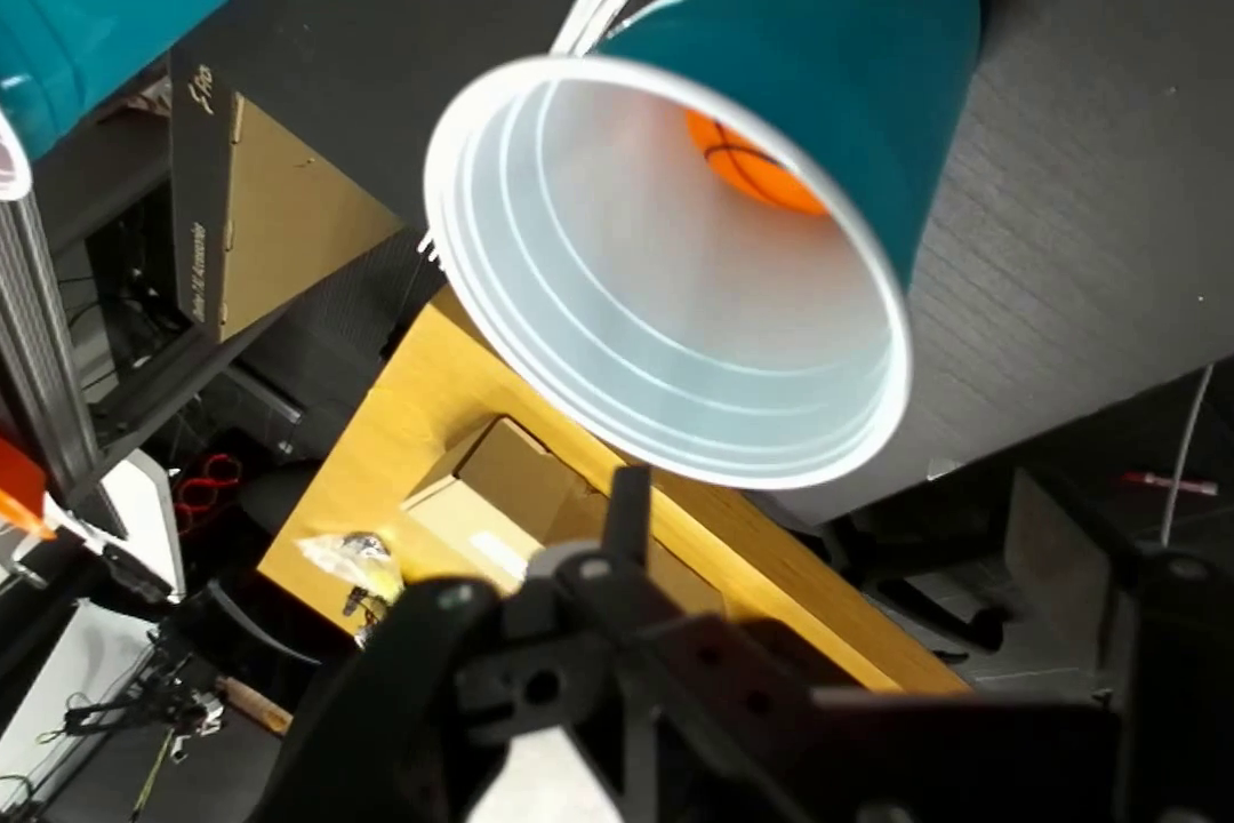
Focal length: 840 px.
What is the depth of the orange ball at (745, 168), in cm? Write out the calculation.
Real span ≈ 3.9 cm
Edge pixels: (686, 126), (812, 215)
Span in the image = √((812 − 686)² + (215 − 126)²) = 154 px
Depth = focal length × real span ÷ span in the image = 840 × 3.9 ÷ 154 = 21.3 cm
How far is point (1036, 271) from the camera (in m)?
0.256
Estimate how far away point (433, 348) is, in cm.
39.6
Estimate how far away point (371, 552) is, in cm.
67.6
